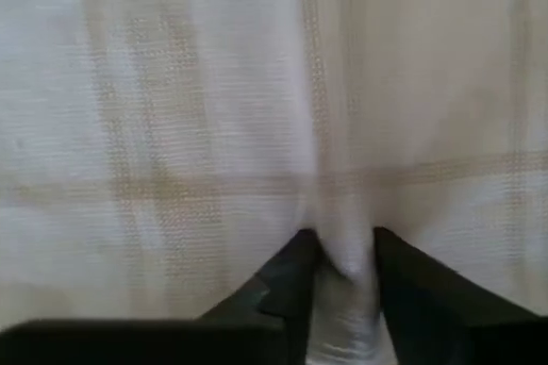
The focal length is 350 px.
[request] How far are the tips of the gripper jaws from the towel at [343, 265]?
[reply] 0.4 in
